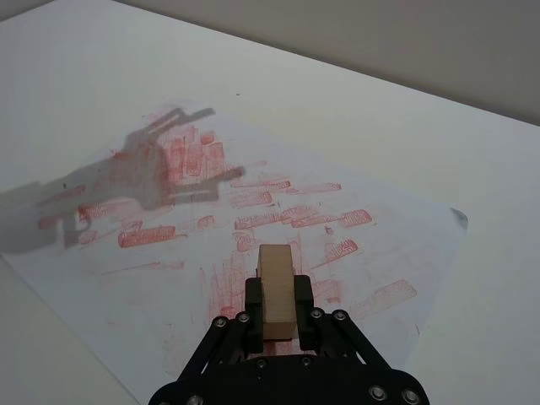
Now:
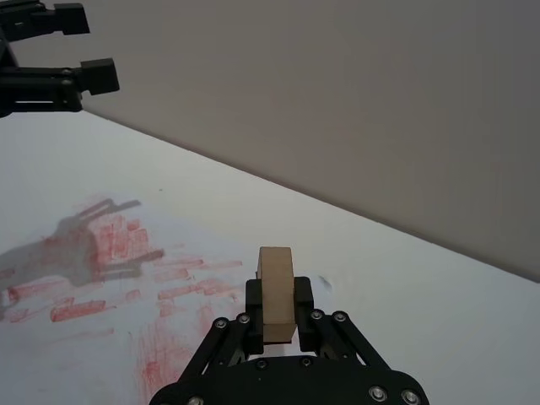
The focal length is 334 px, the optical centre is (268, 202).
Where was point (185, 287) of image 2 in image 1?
[267, 215]
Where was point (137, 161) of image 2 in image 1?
[212, 61]
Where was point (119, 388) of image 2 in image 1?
[189, 333]
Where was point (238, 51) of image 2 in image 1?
out of view
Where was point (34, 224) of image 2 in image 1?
[103, 137]
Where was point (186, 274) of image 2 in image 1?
[269, 199]
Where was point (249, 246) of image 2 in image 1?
[350, 166]
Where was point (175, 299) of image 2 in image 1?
[255, 229]
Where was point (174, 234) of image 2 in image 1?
[254, 149]
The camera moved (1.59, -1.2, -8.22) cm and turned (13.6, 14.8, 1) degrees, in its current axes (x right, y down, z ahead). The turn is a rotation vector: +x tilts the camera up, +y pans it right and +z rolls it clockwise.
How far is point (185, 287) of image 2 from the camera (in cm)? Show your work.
In image 1: (267, 215)
Lens distortion: small
Without the rotation = (267, 215) rotated by (-13.6, -14.8, -1) degrees = (177, 300)
Disparity in y = 300 − 287 = 13 px
Pixels from centre = 300 − 202 = 98 px
Depth = (focal length × move down − pixels from centre × move ahead) / disparity = (334 × (-1.2) − 98 × (-8.22)) / 13 = (-400.8 − (-805.56)) / 13 = 404.76 / 13 = 31.1 cm
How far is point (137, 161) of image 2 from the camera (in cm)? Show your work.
In image 1: (212, 61)
Lens distortion: small
Without the rotation = (212, 61) rotated by (-13.6, -14.8, -1) degrees = (122, 142)
Disparity in y = 142 − 161 = -19 px
Pixels from centre = 142 − 202 = -60 px
Depth = (focal length × move down − pixels from centre × move ahead) / disparity = (334 × (-1.2) − (-60) × (-8.22)) / (-19) = (-400.8 − 493.2) / (-19) = -894 / (-19) = 47.1 cm
